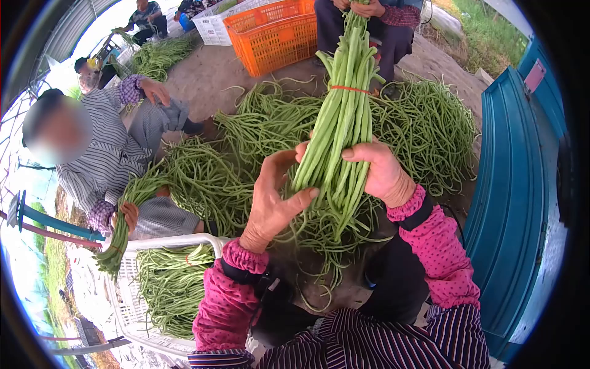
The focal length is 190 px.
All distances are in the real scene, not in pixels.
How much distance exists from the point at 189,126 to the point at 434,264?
1.078 m

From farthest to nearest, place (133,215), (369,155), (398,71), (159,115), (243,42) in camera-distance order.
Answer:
(398,71) > (243,42) > (159,115) > (133,215) > (369,155)

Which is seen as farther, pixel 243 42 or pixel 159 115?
pixel 243 42

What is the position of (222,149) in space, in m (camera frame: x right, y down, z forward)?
(-0.302, -0.151, 0.883)

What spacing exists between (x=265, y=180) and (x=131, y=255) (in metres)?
0.776

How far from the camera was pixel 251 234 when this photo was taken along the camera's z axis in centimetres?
25.3

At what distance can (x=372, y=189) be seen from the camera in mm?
253

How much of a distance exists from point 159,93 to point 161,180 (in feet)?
1.041

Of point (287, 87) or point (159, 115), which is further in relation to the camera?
point (287, 87)

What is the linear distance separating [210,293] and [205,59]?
1586mm

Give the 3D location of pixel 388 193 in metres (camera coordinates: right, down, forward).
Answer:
(0.149, 0.019, 0.239)

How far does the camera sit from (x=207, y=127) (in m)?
0.919

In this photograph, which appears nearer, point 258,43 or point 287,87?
point 258,43

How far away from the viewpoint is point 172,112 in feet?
2.257

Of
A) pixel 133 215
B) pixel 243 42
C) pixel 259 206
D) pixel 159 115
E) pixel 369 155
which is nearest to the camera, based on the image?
pixel 369 155

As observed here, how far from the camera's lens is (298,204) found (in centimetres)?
23.8

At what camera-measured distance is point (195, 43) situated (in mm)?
1384

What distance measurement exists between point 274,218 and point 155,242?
500 mm

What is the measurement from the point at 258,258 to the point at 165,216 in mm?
456

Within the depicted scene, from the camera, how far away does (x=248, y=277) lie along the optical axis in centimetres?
25.4

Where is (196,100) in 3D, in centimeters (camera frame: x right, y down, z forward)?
(-58.4, -53.2, 108.7)

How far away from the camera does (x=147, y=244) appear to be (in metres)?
0.506

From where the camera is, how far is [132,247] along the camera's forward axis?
544 mm
